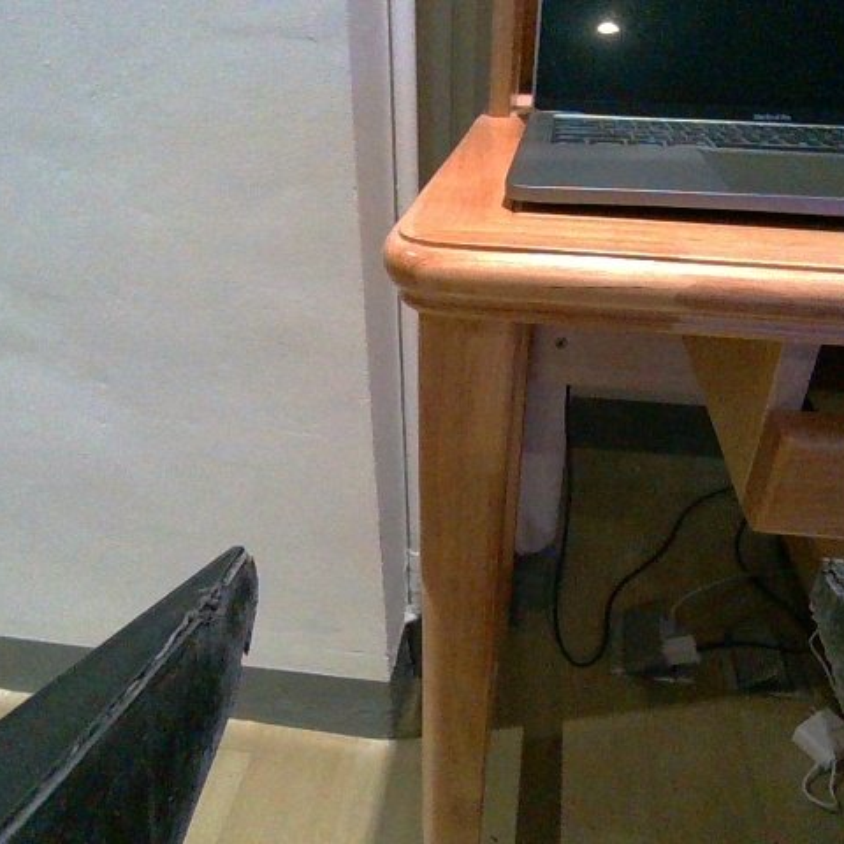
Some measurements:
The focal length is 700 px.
### Is the desk leg seen at (x=473, y=359) left or right of the gripper, and by how much?
left by 0.3 inches

